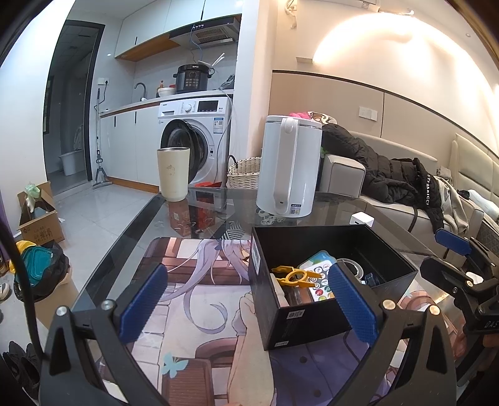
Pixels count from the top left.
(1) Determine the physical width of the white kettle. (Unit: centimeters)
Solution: 13.6
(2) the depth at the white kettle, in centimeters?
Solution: 33.7
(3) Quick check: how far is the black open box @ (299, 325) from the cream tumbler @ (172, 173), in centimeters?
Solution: 40.9
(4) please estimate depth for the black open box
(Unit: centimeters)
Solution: 12.9
